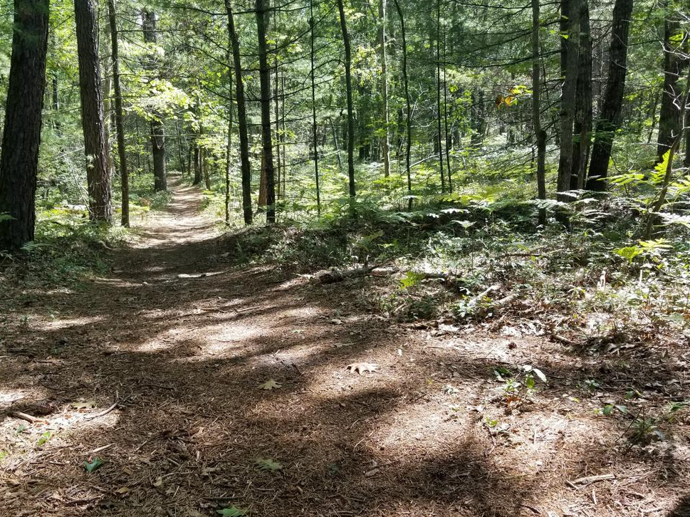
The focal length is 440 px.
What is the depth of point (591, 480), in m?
2.521
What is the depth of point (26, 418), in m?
3.342
